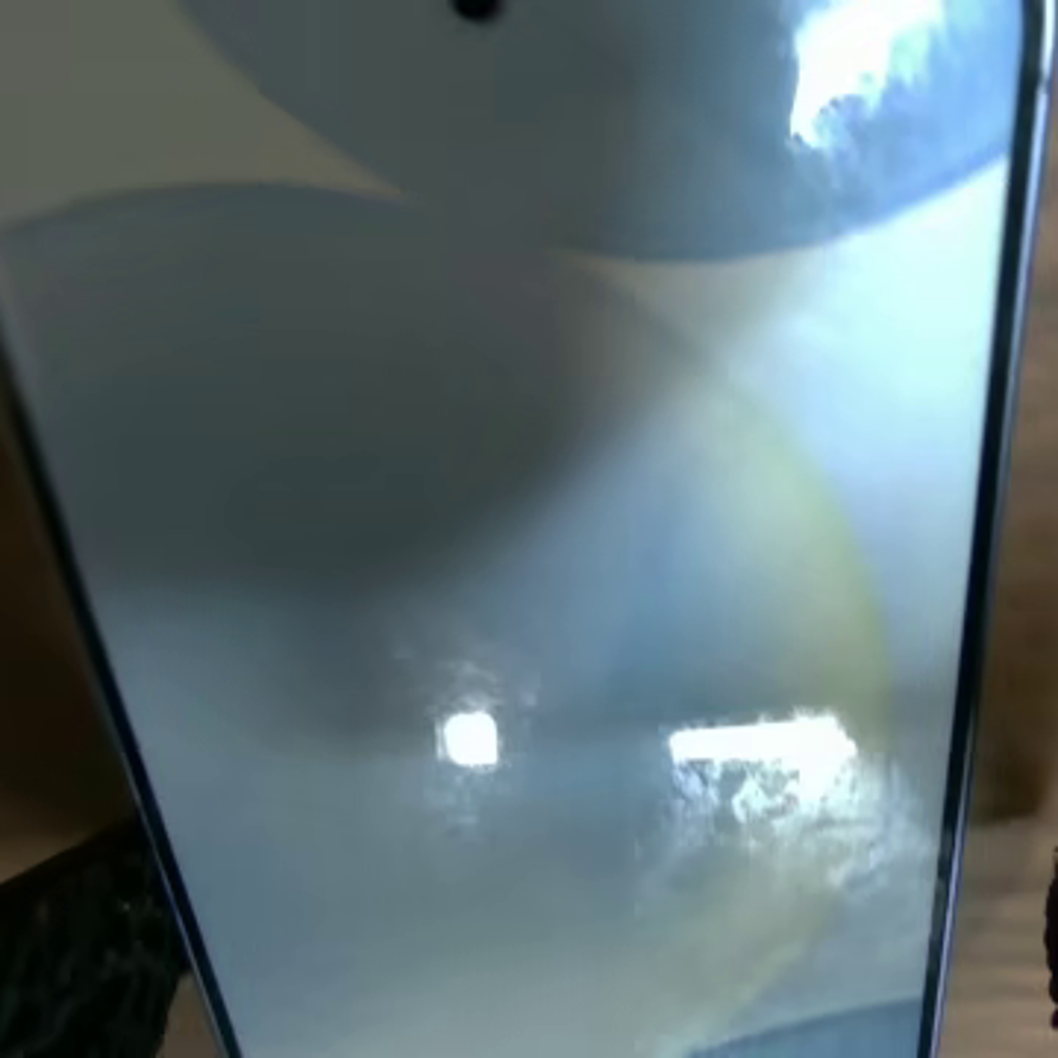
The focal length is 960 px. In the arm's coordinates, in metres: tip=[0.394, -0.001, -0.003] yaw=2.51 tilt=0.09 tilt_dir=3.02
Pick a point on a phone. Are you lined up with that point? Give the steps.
Phone: pixel (501, 295)
Going straight down, the gripper lands at: (627, 868)
Error right in the image ≈ -0.010 m
Error up in the image ≈ 0.057 m
Image right, in the arm's axes = (cos(yaw), sin(yaw)) = (cos(2.51), sin(2.51)) = (-0.807, 0.590)
Image up, in the arm's axes = (-sin(yaw), cos(yaw)) = (-0.590, -0.807)
Move = error right × image right + error up × image up = -0.010 × (-0.807, 0.590) + 0.057 × (-0.590, -0.807) = (-0.026, -0.052) m
Target = tip + move = (0.394, -0.001) + (-0.026, -0.052) = (0.368, -0.053) m
Length of the move = √((-0.026)² + (-0.052)²) = 0.058 m
Lined up (within 0.02 m)? 0.058 ≥ 0.02, so no
